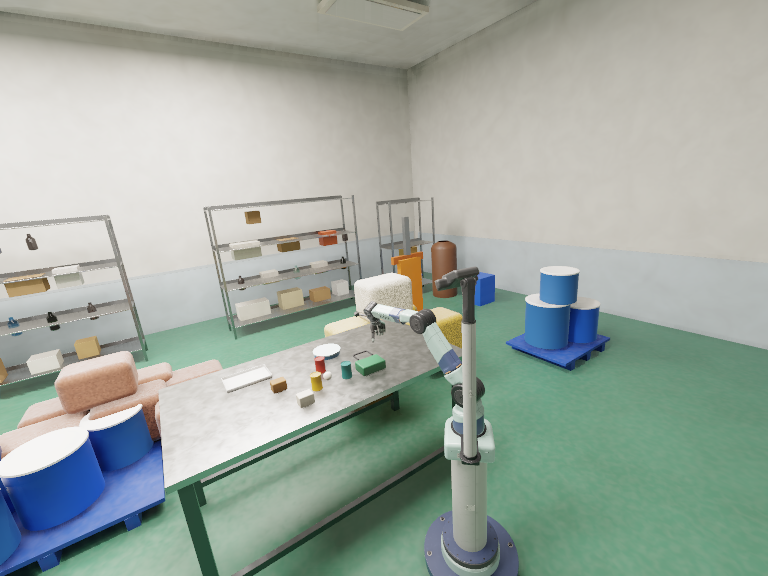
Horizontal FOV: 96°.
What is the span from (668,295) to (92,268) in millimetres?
6895

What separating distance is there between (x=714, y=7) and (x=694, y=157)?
138.7 centimetres

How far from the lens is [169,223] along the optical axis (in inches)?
209.12

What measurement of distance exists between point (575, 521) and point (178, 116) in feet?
21.269

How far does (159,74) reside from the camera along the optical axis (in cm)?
491.4

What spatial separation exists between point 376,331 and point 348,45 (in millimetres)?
5592

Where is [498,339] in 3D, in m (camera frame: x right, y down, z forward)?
(1.423, 0.640, 4.302)

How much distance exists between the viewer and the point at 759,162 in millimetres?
3363

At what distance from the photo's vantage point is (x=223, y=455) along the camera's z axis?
1.492m

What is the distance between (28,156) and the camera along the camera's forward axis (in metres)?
4.351

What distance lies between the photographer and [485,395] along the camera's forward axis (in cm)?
319.8

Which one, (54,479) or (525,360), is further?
(525,360)

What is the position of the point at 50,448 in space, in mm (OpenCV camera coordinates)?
(-2031, 977, 2107)

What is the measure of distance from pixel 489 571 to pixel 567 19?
5.895 metres

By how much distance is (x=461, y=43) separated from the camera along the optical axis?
587.5cm

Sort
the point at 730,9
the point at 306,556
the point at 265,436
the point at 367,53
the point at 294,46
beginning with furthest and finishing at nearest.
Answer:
the point at 367,53 > the point at 294,46 > the point at 730,9 > the point at 306,556 > the point at 265,436

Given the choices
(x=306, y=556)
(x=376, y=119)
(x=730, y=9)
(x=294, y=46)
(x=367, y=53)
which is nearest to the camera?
(x=306, y=556)

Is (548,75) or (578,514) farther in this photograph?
(548,75)

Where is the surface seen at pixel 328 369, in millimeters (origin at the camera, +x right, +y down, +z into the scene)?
(-345, 507, 2152)

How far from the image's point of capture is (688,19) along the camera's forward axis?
11.670 feet

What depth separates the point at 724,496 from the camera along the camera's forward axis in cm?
204.9

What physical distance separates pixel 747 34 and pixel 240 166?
6.298 meters

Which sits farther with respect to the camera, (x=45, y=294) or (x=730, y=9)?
(x=45, y=294)
